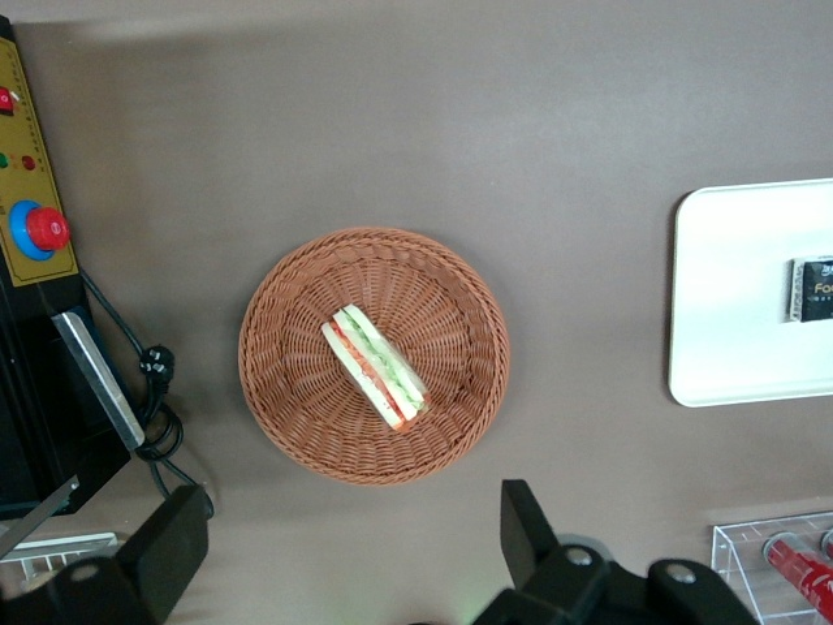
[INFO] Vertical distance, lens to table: 58 centimeters
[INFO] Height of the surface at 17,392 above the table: 14 centimeters
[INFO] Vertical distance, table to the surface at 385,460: 3 centimeters
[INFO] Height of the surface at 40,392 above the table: 12 centimeters
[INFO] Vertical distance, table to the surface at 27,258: 9 centimeters
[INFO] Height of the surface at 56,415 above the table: 11 centimeters
